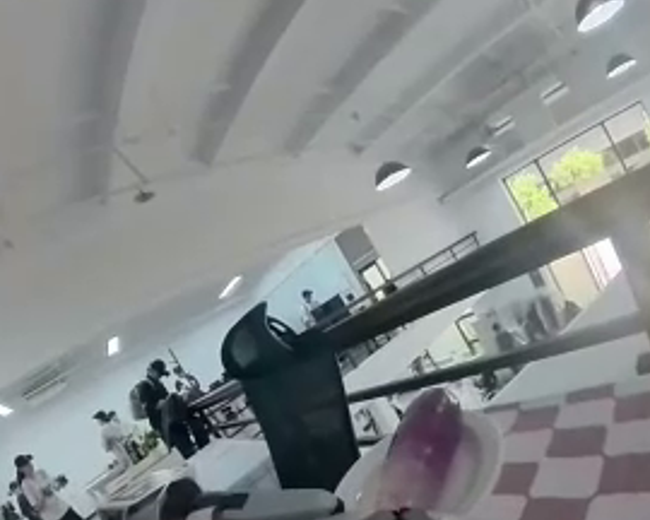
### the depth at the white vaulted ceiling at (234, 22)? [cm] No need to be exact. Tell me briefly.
In this image, the depth of the white vaulted ceiling at (234, 22) is roughly 360 centimeters.

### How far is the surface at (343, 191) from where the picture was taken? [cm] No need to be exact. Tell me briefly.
Looking through the camera, the surface at (343, 191) is about 609 centimeters away.

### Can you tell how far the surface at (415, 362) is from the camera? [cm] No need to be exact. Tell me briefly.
The camera is separated from the surface at (415, 362) by 498 centimeters.

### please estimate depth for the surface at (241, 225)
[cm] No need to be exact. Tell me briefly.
The camera sees the surface at (241, 225) at a depth of 526 centimeters.

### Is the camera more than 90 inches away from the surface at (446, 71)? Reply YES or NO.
YES

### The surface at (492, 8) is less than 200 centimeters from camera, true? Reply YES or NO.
NO

